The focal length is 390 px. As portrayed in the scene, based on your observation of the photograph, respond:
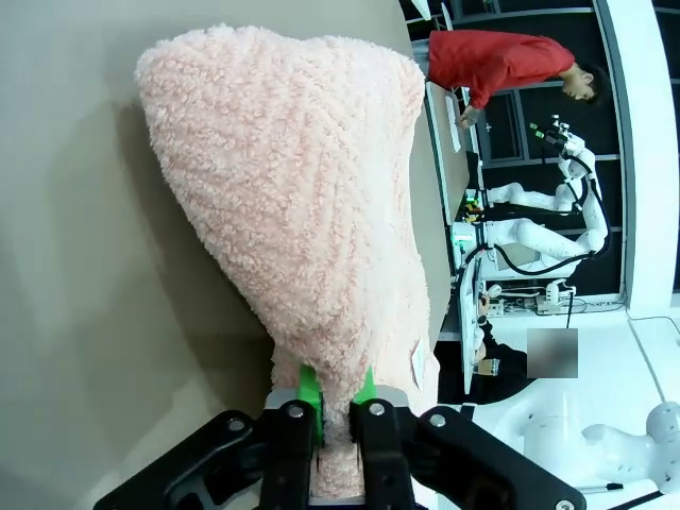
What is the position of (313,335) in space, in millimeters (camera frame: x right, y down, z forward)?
(-8, 23, 116)

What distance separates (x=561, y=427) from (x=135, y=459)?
0.685 m

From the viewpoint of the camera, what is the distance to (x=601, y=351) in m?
3.450

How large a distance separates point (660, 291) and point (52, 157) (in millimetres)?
5115

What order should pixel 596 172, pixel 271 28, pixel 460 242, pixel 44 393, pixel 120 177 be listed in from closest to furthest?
pixel 44 393
pixel 120 177
pixel 271 28
pixel 460 242
pixel 596 172

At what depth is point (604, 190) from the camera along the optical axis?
363.1 centimetres

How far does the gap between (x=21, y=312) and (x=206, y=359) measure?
0.086 metres

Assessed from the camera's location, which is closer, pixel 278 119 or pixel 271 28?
pixel 278 119

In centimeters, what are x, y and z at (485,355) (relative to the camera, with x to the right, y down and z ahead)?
(87.1, 56.2, 214.2)

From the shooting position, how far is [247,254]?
0.370 ft

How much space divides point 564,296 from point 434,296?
2.266 metres

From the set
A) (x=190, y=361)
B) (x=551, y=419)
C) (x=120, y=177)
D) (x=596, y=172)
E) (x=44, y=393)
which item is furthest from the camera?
(x=596, y=172)

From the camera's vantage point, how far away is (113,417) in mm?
111

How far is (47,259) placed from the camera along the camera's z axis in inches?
3.74

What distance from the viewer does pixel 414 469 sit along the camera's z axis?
103 mm

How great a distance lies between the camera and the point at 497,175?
393.5 centimetres

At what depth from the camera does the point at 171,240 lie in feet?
0.475

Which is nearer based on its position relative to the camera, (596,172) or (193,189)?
(193,189)

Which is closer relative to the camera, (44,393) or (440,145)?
(44,393)

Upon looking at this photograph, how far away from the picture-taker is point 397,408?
0.111 metres

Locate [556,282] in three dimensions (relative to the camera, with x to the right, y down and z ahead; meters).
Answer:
(1.498, 0.145, 2.369)

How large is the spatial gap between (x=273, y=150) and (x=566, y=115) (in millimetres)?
4470

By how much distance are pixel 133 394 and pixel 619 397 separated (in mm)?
4012
